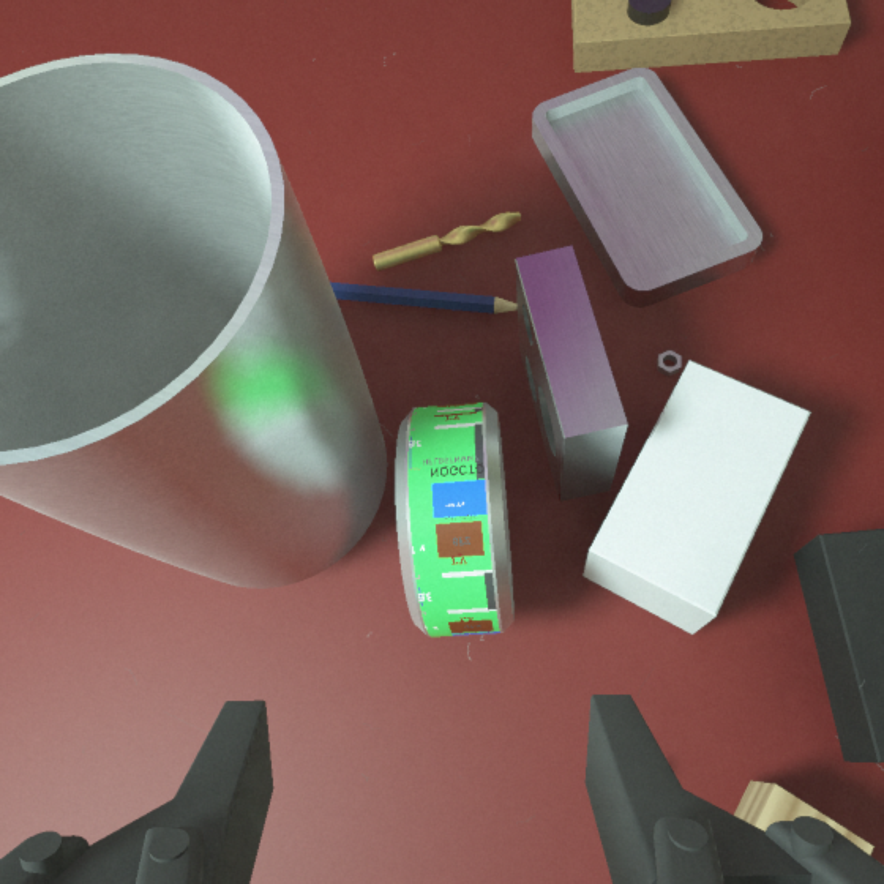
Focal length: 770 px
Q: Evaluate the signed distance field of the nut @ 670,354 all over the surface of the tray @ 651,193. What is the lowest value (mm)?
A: 27
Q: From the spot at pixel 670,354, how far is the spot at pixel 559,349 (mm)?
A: 91
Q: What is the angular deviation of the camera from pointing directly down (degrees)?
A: 23
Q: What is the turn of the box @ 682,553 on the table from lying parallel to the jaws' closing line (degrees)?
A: 58
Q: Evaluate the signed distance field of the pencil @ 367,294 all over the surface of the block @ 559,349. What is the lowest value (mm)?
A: 19
